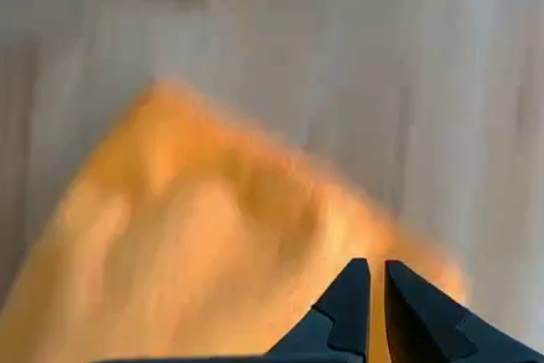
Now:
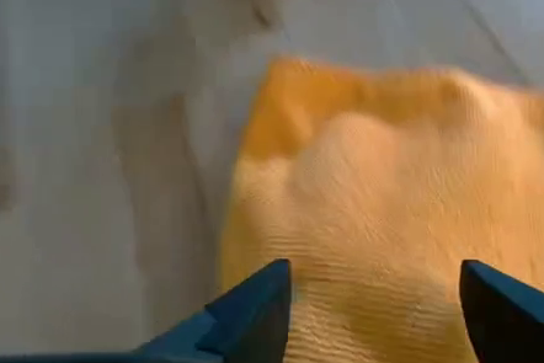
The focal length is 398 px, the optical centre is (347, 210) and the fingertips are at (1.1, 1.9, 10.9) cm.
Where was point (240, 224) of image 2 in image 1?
[47, 266]
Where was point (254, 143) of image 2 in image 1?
[100, 168]
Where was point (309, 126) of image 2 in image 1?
[165, 177]
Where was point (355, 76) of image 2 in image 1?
[236, 144]
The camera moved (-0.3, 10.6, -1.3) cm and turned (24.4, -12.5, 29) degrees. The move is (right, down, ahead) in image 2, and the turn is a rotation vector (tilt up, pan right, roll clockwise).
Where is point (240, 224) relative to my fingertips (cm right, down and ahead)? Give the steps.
In image 1: (47, 266)
Lens distortion: small
With the camera's turn undone = (47, 266) rotated by (-24.4, 12.5, -29) degrees = (223, 579)
Shift in y = 579 - 224 = 355 px
Pixels from centre = 579 - 210 = 369 px
Depth = (focal length * move down - pixels from centre * move ahead) / shift = (398 * 10.6 - 369 * (-1.3)) / 355 = (4218.8 - (-479.7)) / 355 = 4698.5 / 355 = 13.2 cm
Right of the camera = (x - centre x) * depth / focal length = (240 - 347) * 13.2 / 398 = -3.5 cm
Down from the camera = (y - centre y) * depth / focal length = (224 - 210) * 13.2 / 398 = 0.5 cm
From the fingertips = (right, down, depth) - fingertips = (-3.5, 0.5, 13.2) - (1.1, 1.9, 10.9) = (-4.6, -1.4, 2.3) cm
Would the fingertips close on that exact spot? no
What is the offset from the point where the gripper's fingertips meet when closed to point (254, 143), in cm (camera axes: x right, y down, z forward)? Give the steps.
In image 1: (100, 168)
Lens distortion: small
With the camera's turn undone = (100, 168) rotated by (-24.4, 12.5, -29) degrees = (239, 439)
Shift in y = 439 - 143 = 296 px
Pixels from centre = 439 - 210 = 229 px
Depth = (focal length * move down - pixels from centre * move ahead) / shift = (398 * 10.6 - 229 * (-1.3)) / 296 = (4218.8 - (-297.7)) / 296 = 4516.5 / 296 = 15.3 cm
Right of the camera = (x - centre x) * depth / focal length = (254 - 347) * 15.3 / 398 = -3.6 cm
Down from the camera = (y - centre y) * depth / focal length = (143 - 210) * 15.3 / 398 = -2.6 cm
From the fingertips = (right, down, depth) - fingertips = (-3.6, -2.6, 15.3) - (1.1, 1.9, 10.9) = (-4.7, -4.5, 4.4) cm
Would the fingertips close on that exact spot? no
